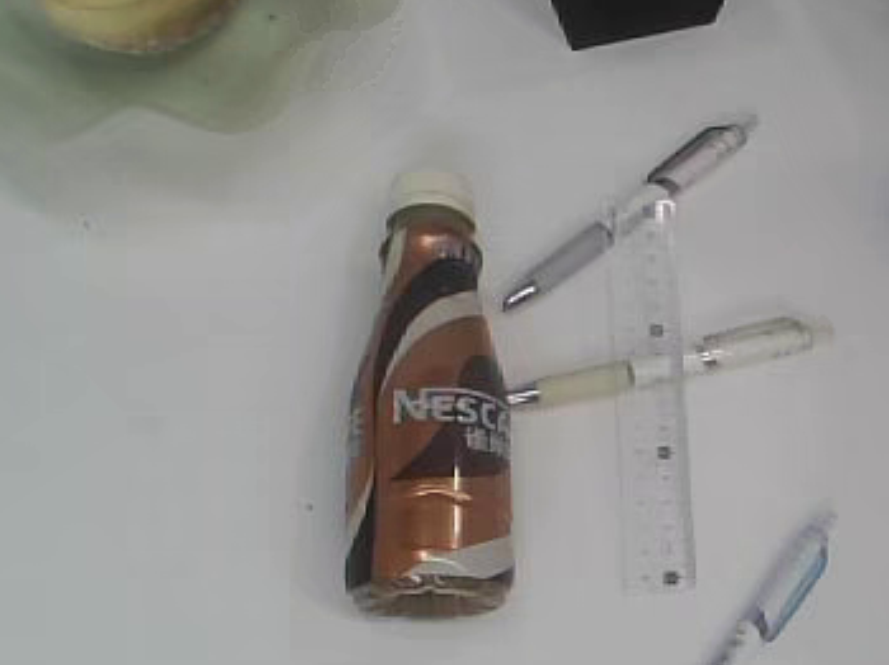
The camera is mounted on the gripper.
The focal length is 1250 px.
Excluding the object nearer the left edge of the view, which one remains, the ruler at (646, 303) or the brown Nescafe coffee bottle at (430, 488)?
the ruler

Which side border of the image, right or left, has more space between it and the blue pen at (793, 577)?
left

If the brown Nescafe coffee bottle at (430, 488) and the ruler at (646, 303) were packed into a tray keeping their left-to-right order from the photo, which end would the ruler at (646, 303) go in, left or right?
right

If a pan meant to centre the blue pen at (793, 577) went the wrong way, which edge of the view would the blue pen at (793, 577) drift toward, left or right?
right

